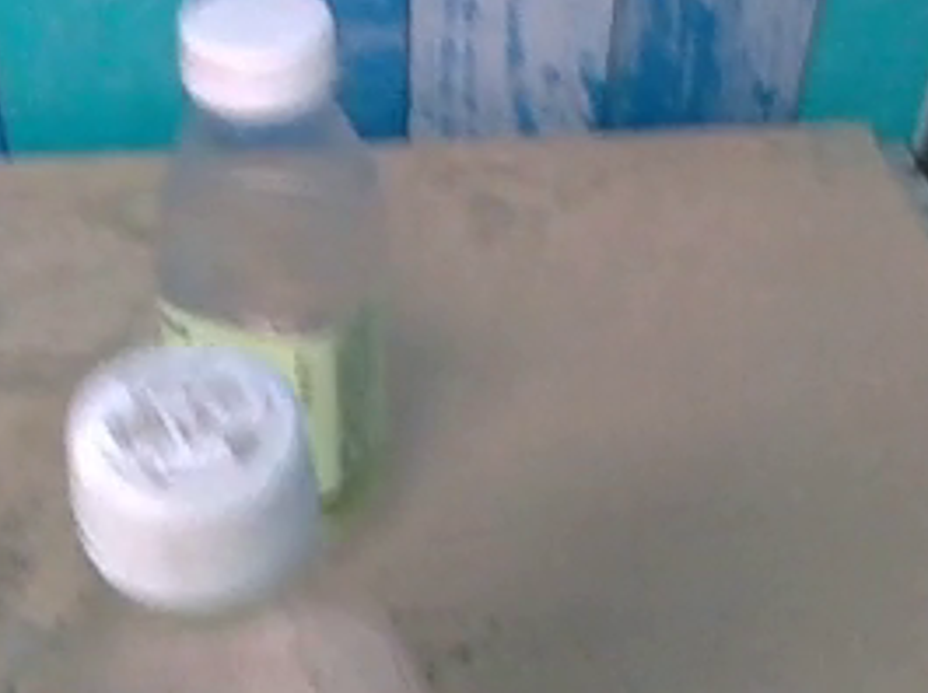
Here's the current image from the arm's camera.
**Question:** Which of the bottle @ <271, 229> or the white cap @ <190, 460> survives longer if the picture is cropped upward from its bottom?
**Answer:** The bottle.

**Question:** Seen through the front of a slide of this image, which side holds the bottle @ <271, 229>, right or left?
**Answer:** Left.

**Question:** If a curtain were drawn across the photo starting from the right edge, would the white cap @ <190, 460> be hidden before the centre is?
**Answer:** No.

